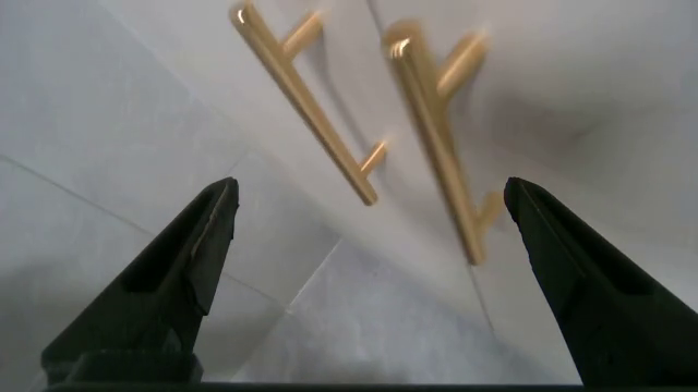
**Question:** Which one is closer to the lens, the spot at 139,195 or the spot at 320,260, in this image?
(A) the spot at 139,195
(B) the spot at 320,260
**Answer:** A

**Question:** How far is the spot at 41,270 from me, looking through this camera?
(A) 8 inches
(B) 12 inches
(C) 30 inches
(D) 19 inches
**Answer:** D

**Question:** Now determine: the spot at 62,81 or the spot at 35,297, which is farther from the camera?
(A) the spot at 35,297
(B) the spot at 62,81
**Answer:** A

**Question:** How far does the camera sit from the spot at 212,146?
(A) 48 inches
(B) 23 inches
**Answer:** B

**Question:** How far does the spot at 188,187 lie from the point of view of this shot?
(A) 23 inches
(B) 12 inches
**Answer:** A

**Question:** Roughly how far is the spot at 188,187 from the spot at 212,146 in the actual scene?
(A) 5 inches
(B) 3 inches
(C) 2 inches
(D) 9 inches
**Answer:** B

